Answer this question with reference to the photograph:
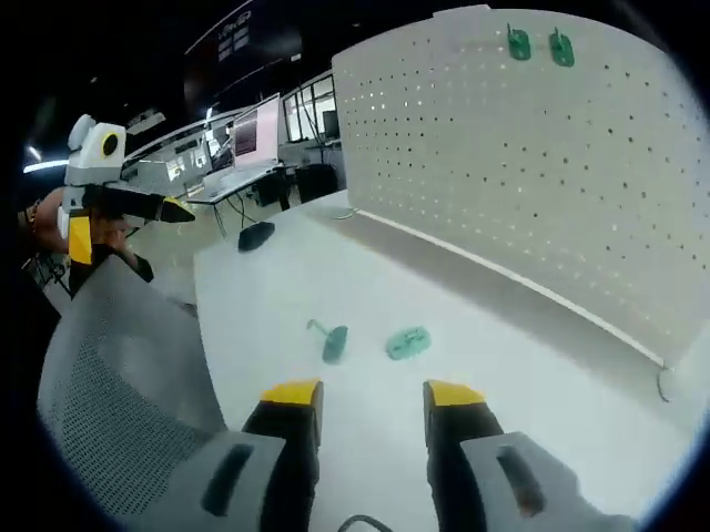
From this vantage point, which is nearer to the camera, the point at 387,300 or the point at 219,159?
the point at 387,300

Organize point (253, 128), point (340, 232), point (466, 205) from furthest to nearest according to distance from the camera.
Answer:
point (253, 128) > point (340, 232) > point (466, 205)

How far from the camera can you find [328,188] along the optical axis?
261.4 cm

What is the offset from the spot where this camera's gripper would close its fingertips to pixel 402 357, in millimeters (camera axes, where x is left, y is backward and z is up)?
(-19, -87, -27)

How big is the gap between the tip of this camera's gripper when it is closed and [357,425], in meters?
0.081

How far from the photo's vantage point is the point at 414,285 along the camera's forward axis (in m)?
0.303

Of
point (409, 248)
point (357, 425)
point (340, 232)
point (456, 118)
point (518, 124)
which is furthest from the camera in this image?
point (340, 232)

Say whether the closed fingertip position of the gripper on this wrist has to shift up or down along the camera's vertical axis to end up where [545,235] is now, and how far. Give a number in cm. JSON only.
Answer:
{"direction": "up", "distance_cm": 10.0}

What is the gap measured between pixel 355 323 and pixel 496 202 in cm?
23.2

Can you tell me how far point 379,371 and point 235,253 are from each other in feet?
1.283

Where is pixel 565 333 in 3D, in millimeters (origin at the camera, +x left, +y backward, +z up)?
(-232, -201, -72)

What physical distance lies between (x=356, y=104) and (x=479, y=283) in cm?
37.6

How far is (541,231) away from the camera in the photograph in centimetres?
22.7

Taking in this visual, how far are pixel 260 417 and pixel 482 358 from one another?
204mm

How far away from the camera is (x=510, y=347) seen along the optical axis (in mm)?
205

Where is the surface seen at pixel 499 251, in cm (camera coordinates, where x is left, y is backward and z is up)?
(-18.0, -29.2, 3.0)

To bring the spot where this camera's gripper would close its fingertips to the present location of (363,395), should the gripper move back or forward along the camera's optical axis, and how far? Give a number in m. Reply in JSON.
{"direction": "forward", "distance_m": 0.059}

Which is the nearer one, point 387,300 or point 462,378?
point 462,378

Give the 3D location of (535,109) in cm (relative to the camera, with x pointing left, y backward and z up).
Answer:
(-17.8, -15.9, 17.7)

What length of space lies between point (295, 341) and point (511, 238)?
11.63 inches

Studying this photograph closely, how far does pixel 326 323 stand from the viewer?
0.262m

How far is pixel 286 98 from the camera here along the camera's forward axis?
4.785 m

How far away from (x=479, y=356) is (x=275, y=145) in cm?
73.6

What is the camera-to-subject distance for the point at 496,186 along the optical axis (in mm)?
253

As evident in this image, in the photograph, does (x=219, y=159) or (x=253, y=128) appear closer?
(x=253, y=128)

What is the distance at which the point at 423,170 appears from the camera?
0.330m

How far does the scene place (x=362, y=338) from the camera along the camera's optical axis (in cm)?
24.0
